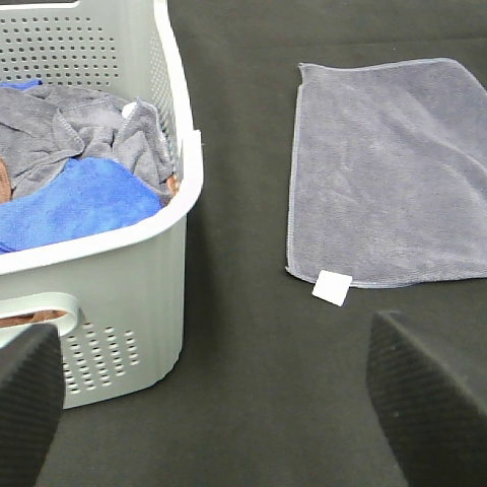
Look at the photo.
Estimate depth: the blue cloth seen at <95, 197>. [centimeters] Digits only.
41.2
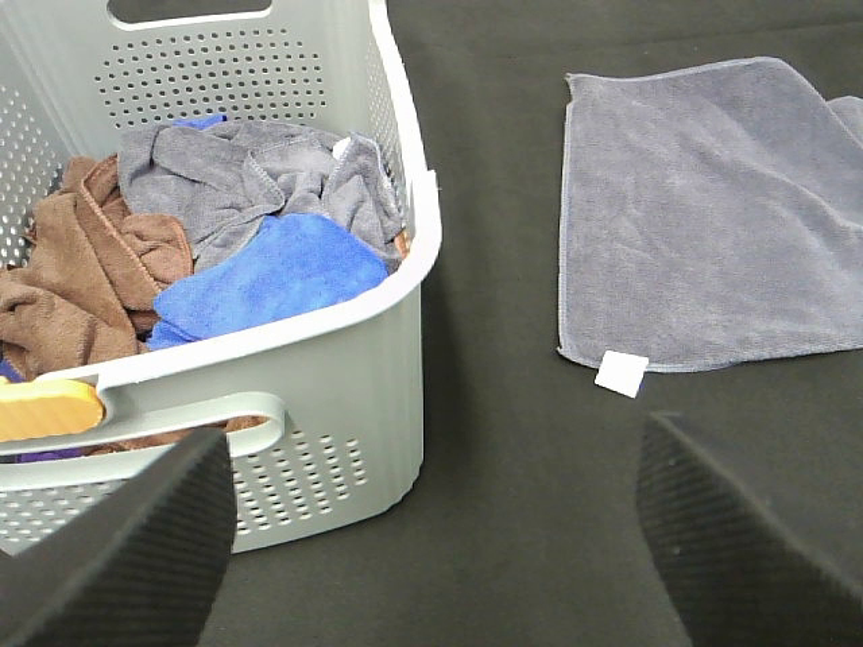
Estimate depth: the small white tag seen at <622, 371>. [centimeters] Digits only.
43.0
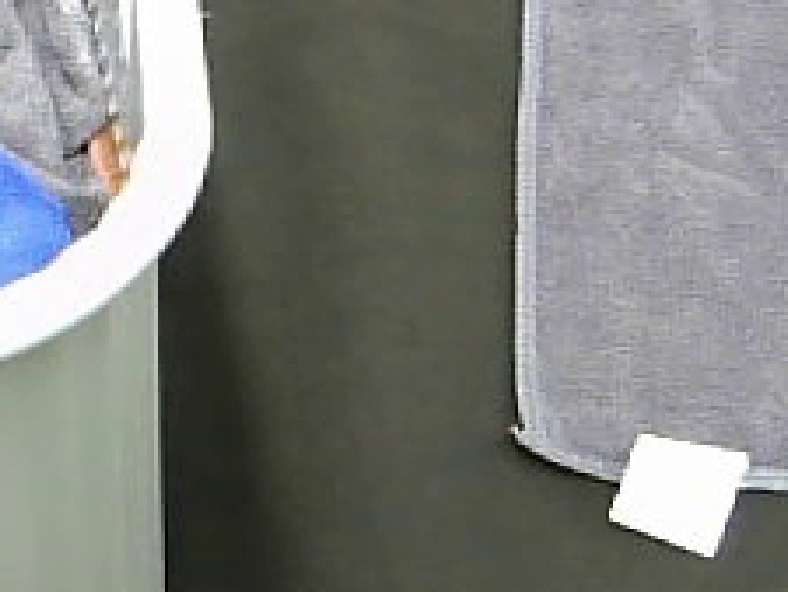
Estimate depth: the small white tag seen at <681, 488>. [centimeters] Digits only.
43.0
